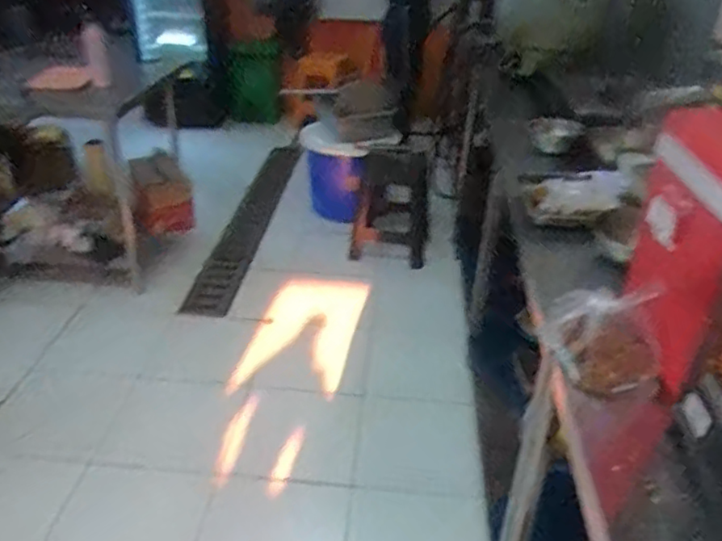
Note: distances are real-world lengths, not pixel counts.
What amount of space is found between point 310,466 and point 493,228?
957 mm

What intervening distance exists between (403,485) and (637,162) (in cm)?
117.0

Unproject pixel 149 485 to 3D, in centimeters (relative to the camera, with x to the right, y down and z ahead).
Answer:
(-65.0, 66.3, 199.4)

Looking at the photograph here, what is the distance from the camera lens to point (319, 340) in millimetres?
2470

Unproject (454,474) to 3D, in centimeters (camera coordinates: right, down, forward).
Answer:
(29.1, 63.5, 201.7)

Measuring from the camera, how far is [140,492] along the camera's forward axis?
1.960m

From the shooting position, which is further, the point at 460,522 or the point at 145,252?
the point at 145,252

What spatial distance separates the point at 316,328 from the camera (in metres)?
2.520

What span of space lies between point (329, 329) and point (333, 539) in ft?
2.680

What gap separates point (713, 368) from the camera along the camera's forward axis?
883 mm

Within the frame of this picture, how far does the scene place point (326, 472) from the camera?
204.8cm

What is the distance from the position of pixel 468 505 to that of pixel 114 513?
41.14 inches

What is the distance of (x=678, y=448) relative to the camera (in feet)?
3.048

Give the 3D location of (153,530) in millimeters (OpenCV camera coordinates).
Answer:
(-601, 754, 1881)

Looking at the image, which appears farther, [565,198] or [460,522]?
[460,522]

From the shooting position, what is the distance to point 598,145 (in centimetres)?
195.6

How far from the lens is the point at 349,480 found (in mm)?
2033

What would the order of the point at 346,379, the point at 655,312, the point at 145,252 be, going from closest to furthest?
the point at 655,312 < the point at 346,379 < the point at 145,252

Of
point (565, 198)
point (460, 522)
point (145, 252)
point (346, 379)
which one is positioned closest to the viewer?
point (565, 198)

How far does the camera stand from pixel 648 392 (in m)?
1.039

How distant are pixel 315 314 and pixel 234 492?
0.762 metres

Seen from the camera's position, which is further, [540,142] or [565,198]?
[540,142]

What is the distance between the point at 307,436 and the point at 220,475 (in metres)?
0.301
